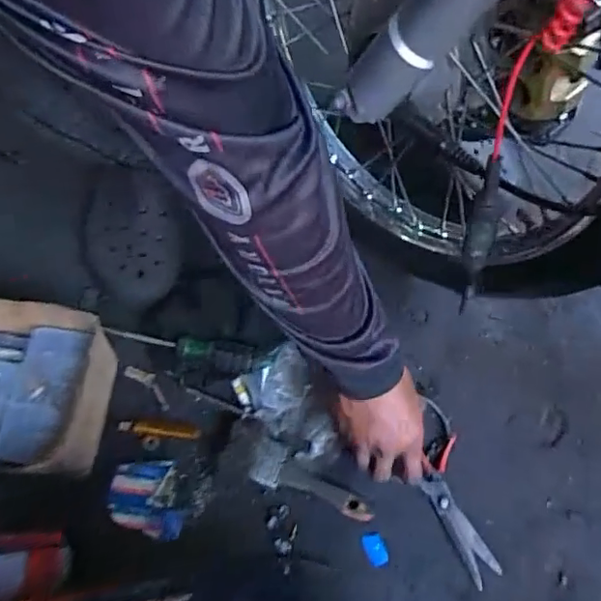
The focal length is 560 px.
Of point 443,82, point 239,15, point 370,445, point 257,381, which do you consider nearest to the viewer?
point 239,15

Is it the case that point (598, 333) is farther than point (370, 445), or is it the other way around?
point (598, 333)

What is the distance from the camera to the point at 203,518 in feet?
1.836

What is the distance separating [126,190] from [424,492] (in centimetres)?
47.4

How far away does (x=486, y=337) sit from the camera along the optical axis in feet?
2.167

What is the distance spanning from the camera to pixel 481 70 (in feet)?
1.524

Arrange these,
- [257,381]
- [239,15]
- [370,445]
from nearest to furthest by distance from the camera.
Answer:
[239,15]
[370,445]
[257,381]

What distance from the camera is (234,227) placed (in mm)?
312

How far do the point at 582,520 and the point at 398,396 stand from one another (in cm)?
25.2

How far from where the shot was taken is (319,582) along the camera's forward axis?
53.2 cm

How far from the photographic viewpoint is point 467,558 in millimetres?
558

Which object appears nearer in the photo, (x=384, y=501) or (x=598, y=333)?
(x=384, y=501)

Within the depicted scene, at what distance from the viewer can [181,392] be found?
2.042 ft

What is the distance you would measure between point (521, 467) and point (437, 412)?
0.348 ft

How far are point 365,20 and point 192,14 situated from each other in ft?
1.027

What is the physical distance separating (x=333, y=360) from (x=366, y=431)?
98 millimetres

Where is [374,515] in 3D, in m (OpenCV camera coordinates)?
(0.075, 0.218, 0.562)

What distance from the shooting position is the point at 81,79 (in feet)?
0.800

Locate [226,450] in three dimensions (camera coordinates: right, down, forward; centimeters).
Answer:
(-7.8, 15.8, 58.5)

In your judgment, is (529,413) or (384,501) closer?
(384,501)

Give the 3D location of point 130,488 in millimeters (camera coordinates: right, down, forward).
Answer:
(-172, 191, 564)

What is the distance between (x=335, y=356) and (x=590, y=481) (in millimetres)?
353

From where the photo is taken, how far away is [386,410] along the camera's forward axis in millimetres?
514
